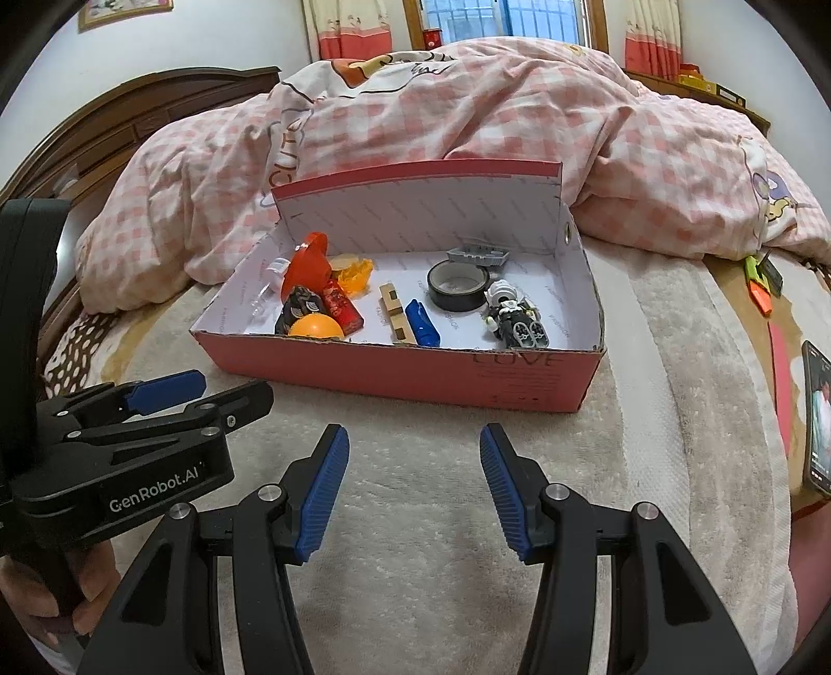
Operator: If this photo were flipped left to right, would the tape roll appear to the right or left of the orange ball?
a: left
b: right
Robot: a
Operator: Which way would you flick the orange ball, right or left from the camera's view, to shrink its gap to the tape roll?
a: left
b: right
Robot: b
